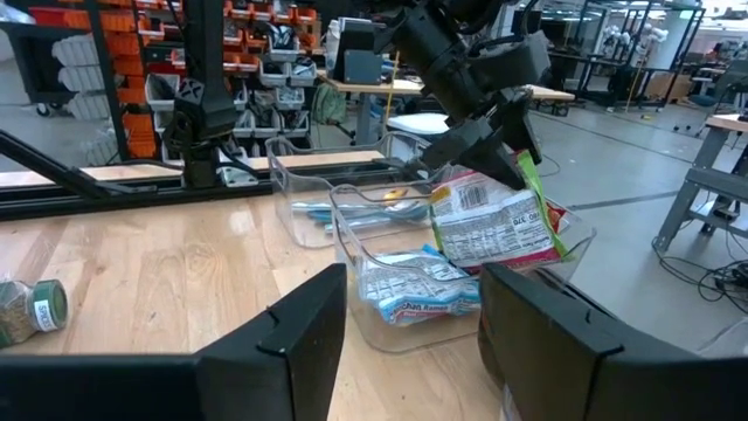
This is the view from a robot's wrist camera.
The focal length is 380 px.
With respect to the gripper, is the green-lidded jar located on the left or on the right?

left

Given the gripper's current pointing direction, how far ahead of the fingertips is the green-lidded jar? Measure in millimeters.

roughly 173 mm

